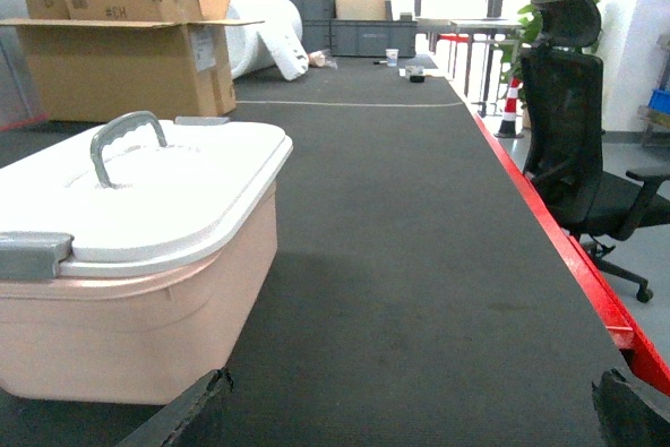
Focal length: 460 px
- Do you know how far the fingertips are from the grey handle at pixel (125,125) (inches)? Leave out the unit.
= 16.1
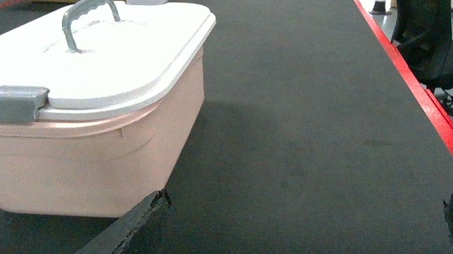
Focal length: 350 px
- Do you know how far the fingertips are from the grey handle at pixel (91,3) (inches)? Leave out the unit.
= 16.3
